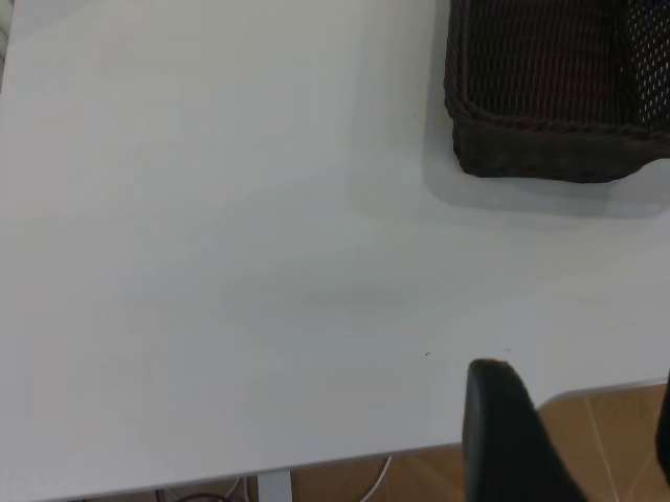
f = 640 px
- the point at x=219, y=315 distance from lens (inches): 19.9
- nearer the camera, the point at x=562, y=61 or the point at x=49, y=395: point at x=49, y=395
- camera range to the point at x=18, y=56 (inches): 24.5
- the point at x=597, y=33 camera distance (inches): 23.0
